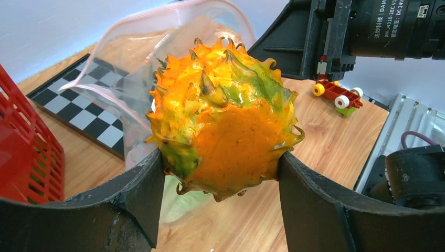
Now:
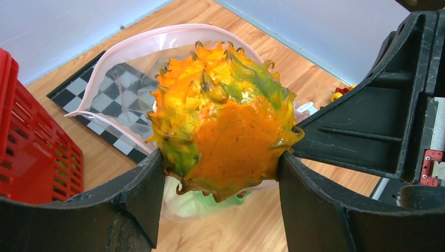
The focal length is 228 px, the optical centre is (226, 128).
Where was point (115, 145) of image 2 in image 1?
[99, 138]
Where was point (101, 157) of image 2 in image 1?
[84, 155]
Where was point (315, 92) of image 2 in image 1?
[296, 86]
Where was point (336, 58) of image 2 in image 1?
hidden
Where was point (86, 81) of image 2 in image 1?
[69, 80]
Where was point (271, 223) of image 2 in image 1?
[262, 211]
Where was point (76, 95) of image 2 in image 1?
[59, 94]
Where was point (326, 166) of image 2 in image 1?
[314, 151]
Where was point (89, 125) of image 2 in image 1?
[72, 121]
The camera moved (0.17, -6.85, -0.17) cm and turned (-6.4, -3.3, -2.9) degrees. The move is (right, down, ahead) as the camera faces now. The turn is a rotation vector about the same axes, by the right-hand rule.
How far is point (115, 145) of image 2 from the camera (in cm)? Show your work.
In image 1: (99, 138)
Lens distortion: small
Without the rotation = (99, 138) rotated by (6.4, 3.3, 2.9) degrees = (116, 107)
Shift in y = 107 - 145 = -38 px
Pixels from centre = 107 - 128 = -21 px
Depth = (focal length * move down - pixels from centre * move ahead) / shift = (228 * (-6.85) - (-21) * (-0.17)) / (-38) = (-1561.8 - 3.57) / (-38) = -1565.37 / (-38) = 41.2 cm
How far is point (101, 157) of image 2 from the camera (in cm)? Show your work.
In image 1: (84, 155)
Lens distortion: small
Without the rotation = (84, 155) rotated by (6.4, 3.3, 2.9) degrees = (102, 122)
Shift in y = 122 - 157 = -35 px
Pixels from centre = 122 - 128 = -6 px
Depth = (focal length * move down - pixels from centre * move ahead) / shift = (228 * (-6.85) - (-6) * (-0.17)) / (-35) = (-1561.8 - 1.02) / (-35) = -1562.82 / (-35) = 44.7 cm
